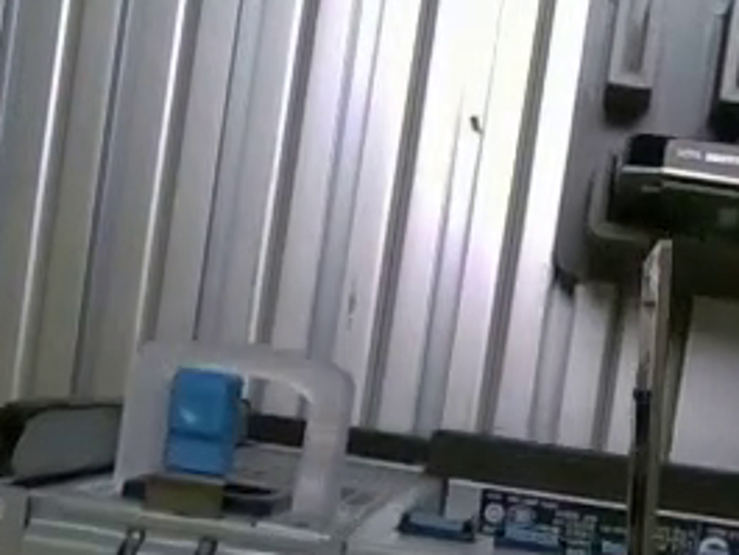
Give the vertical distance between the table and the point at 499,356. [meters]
0.000

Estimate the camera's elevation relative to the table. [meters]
0.374

